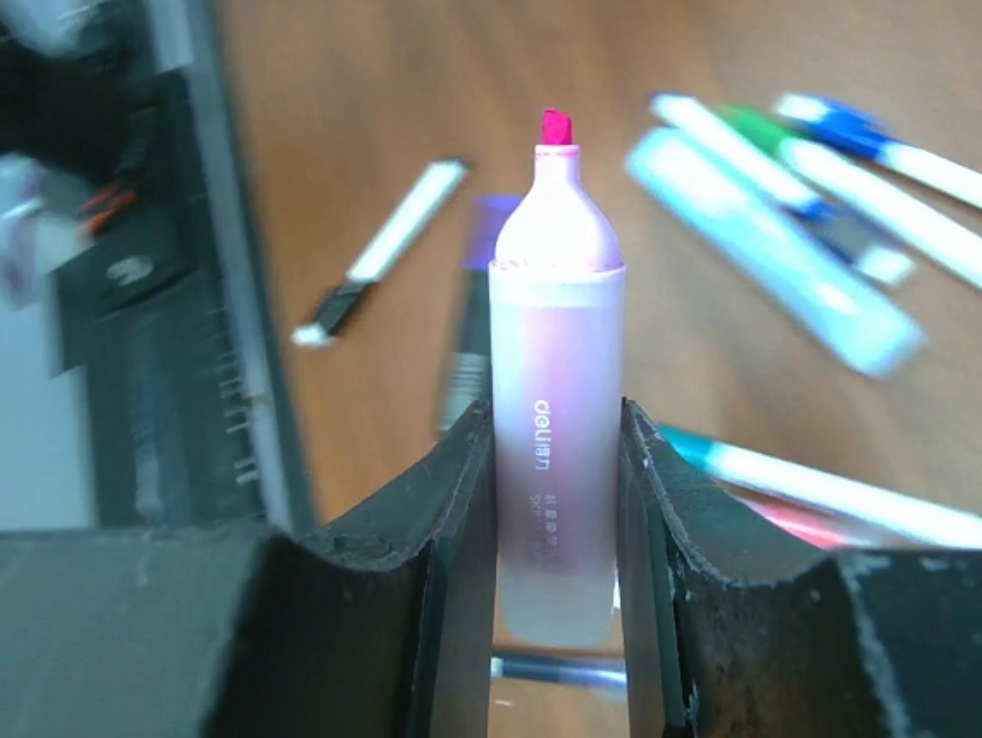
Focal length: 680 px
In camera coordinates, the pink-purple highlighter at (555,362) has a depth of 12 cm.
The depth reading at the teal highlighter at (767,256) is 23 cm.
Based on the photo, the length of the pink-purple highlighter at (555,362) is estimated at 10 cm.
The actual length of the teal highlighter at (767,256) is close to 12 cm.
